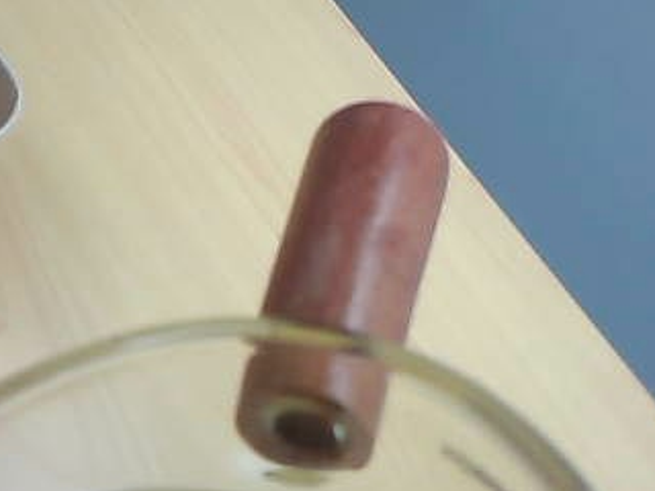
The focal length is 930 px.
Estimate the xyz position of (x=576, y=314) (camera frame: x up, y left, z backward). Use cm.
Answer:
(-4.6, -16.7, -62.2)

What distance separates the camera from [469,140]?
194.2 centimetres

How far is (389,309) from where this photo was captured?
0.308 ft

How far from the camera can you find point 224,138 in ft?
1.785

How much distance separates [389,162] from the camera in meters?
0.105

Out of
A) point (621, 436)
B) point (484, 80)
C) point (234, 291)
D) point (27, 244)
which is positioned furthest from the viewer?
point (484, 80)

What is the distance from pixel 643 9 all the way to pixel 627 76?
12.3 centimetres

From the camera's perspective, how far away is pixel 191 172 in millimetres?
510

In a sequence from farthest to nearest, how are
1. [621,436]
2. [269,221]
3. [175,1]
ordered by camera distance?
[175,1] > [621,436] > [269,221]

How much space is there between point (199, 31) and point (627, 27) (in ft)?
4.094

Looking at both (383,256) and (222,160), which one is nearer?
(383,256)

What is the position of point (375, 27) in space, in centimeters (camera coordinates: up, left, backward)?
(48.7, -10.7, -205.4)

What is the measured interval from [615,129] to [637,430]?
1.234 m

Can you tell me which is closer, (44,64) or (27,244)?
(27,244)

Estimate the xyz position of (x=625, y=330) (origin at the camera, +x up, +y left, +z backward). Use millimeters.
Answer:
(-165, -578, -1795)

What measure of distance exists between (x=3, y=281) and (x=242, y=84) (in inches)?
9.29

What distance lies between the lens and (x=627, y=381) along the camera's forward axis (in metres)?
0.601

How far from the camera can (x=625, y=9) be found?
164.5 centimetres

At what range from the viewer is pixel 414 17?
6.462ft

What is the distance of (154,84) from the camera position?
54.3 centimetres

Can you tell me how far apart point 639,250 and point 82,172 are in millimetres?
1452

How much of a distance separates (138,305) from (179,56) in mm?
204
